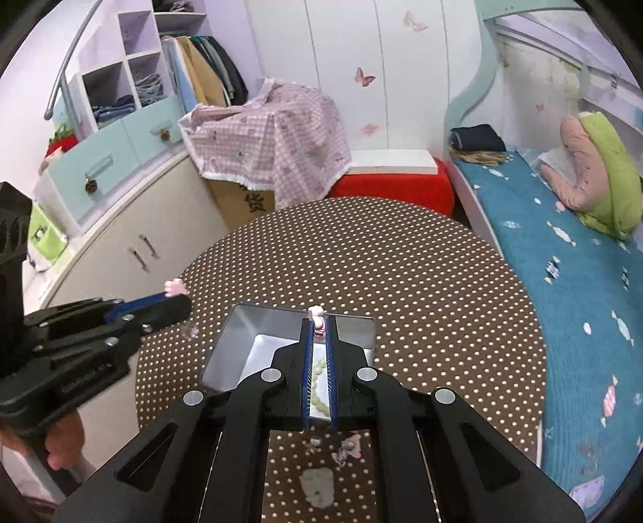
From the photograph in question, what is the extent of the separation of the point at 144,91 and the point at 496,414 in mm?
1464

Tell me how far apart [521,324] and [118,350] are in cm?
38.0

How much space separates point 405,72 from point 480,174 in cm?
75.2

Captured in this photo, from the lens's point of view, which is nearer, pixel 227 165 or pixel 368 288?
pixel 368 288

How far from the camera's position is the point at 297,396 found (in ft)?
0.232

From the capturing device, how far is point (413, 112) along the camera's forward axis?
4.108ft

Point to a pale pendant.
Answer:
(320, 485)

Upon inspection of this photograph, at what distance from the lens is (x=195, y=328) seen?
32.0 cm

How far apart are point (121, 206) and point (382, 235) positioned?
85.2 centimetres

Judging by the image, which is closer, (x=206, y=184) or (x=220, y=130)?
(x=220, y=130)

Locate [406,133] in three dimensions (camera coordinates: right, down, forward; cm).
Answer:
(58.0, -87.0, 136.9)

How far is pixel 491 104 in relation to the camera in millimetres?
1017

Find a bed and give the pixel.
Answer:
(563, 258)

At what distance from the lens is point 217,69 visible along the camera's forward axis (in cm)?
97.5

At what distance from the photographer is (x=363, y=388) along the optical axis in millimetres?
73

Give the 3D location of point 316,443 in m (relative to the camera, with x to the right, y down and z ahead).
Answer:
(0.000, 0.165, 0.192)

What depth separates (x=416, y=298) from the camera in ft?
0.965

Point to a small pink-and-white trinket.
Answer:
(318, 316)

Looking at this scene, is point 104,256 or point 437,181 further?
point 437,181

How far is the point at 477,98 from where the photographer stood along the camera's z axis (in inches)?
40.06
